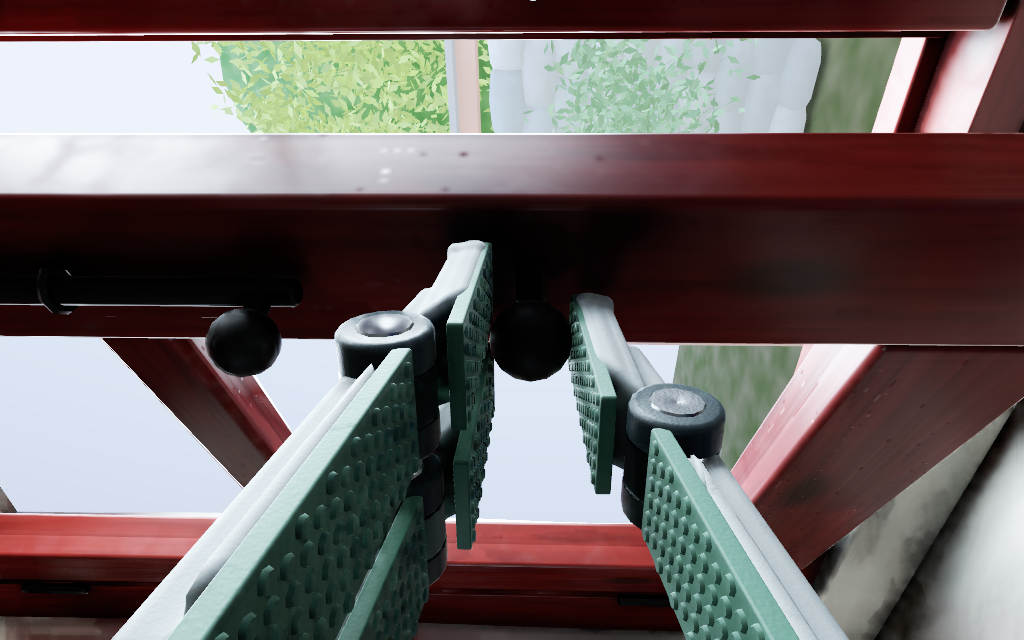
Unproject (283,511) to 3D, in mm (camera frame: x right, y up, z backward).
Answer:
(-27, -22, -69)

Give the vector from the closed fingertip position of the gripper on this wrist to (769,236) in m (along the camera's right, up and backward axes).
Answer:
(0.076, 0.039, -0.014)

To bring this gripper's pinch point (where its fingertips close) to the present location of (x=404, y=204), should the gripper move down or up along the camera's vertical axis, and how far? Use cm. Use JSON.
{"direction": "up", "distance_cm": 4.8}

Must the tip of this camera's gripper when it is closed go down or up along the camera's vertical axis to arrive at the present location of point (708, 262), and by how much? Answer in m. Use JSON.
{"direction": "up", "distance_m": 0.031}

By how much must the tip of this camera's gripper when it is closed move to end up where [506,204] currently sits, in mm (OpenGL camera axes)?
(-7, 48, -7)

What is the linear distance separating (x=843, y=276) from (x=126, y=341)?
281 mm

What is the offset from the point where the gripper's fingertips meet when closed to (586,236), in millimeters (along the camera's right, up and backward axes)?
(18, 39, -16)

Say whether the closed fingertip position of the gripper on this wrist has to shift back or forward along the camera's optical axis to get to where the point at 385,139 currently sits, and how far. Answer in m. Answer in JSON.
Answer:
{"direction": "forward", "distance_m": 0.026}

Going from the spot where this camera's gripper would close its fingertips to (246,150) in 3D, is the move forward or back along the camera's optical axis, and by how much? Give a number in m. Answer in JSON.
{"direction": "forward", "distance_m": 0.023}

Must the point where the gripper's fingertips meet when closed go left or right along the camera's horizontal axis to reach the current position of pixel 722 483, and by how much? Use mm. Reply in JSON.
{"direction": "right", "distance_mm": 33}

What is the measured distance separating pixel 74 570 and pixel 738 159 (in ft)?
2.065

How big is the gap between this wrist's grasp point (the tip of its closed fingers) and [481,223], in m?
0.047

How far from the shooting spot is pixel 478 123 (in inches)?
87.74

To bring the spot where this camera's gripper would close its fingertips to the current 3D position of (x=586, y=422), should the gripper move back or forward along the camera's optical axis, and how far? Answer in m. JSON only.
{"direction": "back", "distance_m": 0.027}

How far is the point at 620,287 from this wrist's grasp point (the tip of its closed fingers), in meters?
0.053

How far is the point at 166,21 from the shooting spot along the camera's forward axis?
0.291m

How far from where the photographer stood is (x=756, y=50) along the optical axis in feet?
9.732

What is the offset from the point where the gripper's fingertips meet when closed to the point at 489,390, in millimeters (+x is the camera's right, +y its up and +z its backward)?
(-13, -10, -8)

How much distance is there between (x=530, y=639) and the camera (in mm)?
562

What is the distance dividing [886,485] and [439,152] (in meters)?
0.318
